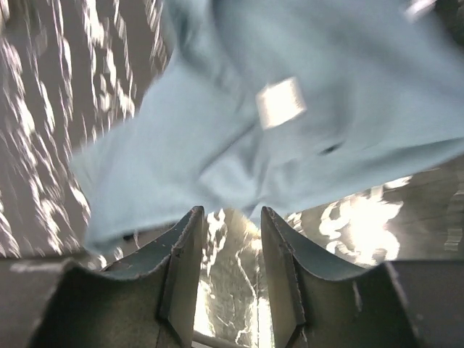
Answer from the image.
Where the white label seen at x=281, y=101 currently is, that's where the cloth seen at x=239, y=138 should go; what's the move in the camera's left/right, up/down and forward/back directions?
1.5 inches to the right; 1.2 inches up; 0.9 inches back
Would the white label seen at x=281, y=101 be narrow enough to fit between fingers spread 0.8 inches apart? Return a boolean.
false
